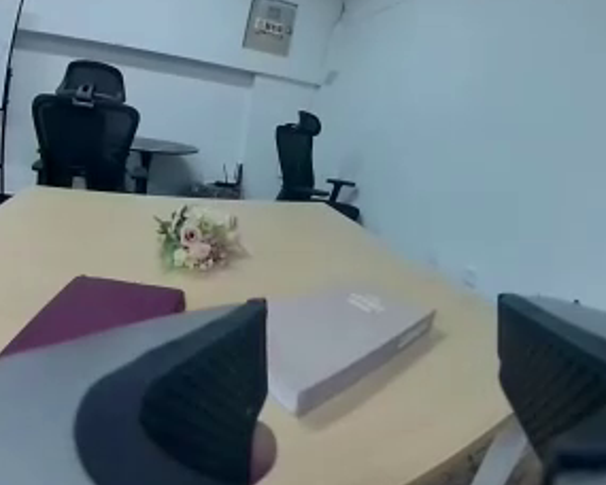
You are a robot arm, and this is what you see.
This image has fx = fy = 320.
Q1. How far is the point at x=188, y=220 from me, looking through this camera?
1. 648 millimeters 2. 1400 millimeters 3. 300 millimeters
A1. 1. 648 millimeters

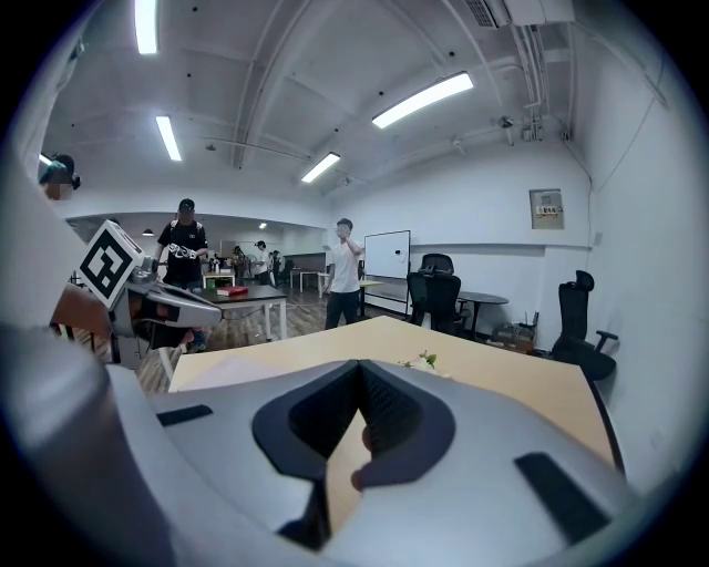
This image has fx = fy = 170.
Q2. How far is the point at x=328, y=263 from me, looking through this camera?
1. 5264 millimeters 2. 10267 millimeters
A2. 1. 5264 millimeters

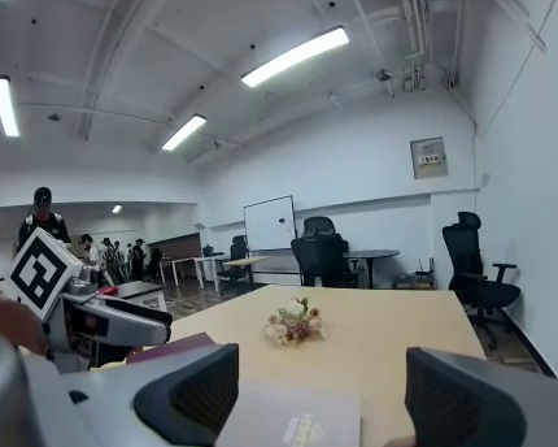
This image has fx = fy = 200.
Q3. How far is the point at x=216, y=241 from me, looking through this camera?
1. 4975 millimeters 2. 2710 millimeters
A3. 1. 4975 millimeters

